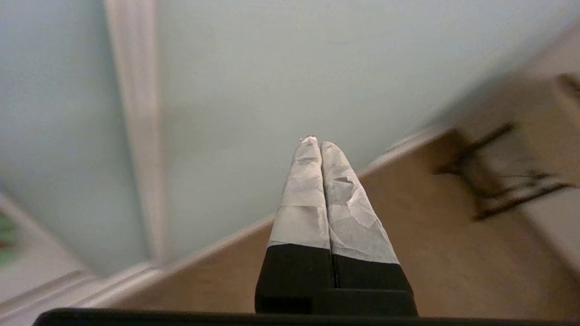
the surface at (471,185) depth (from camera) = 149.1cm
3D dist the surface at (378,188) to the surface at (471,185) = 53.5cm
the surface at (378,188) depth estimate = 136.3cm
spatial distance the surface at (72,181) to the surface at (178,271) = 61.3cm
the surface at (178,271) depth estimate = 86.3cm
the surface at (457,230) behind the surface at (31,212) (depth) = 99.6cm
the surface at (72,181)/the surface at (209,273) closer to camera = The surface at (72,181)
